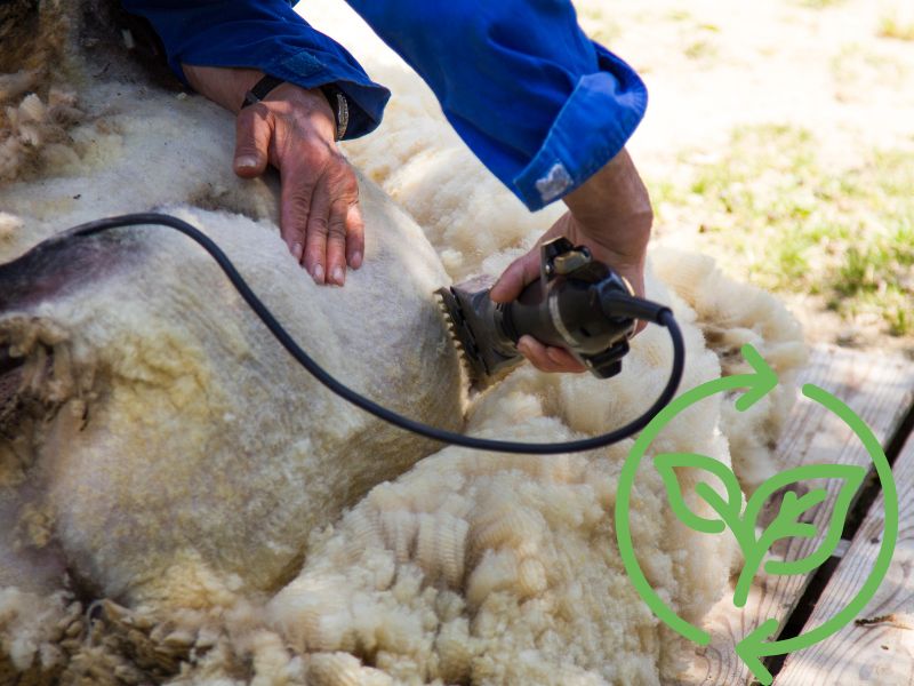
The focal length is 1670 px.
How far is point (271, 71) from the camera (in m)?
1.227
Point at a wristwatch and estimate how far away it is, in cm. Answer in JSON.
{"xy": [327, 92], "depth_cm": 125.6}
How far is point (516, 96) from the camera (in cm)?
99.2
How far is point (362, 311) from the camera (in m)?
1.132
